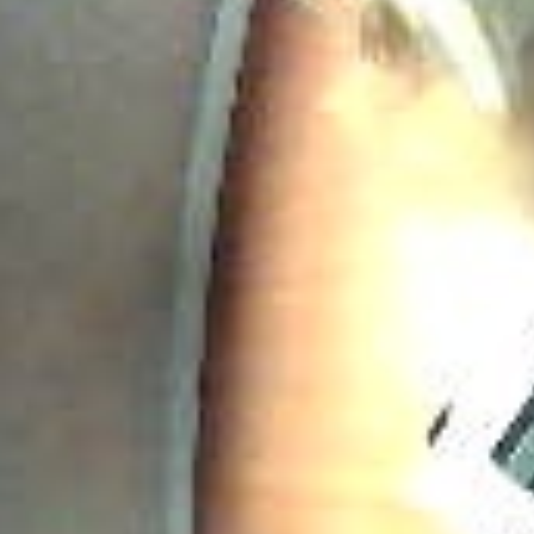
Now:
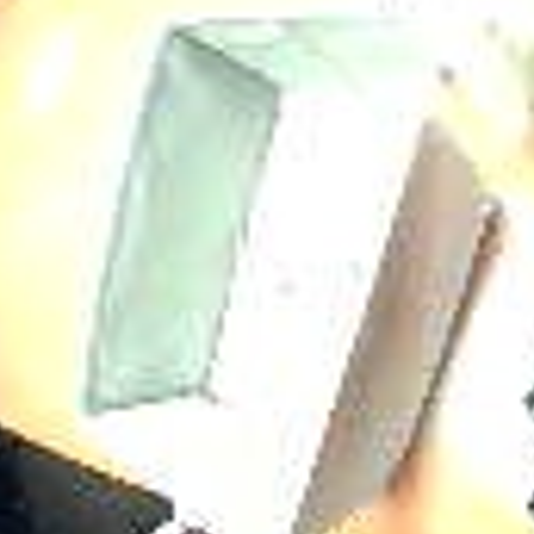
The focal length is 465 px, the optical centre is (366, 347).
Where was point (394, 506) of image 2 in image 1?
out of view
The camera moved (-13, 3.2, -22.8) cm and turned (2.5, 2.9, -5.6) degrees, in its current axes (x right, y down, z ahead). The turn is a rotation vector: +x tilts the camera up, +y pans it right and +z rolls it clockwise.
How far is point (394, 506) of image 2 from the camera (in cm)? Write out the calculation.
Match in image 1: out of view, so can't triangulate
Estimated depth ≈ 40.7 cm
